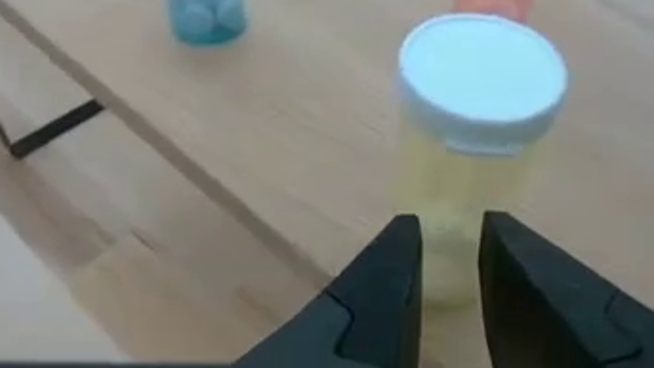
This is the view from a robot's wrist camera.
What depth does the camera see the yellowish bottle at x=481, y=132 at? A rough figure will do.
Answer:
approx. 4 inches
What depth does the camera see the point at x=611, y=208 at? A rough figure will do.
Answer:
approx. 6 inches
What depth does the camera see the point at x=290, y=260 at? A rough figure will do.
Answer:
approx. 6 inches
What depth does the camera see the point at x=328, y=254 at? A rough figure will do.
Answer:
approx. 6 inches
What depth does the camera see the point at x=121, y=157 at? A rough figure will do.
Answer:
approx. 14 inches
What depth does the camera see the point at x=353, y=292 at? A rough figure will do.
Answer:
approx. 3 inches
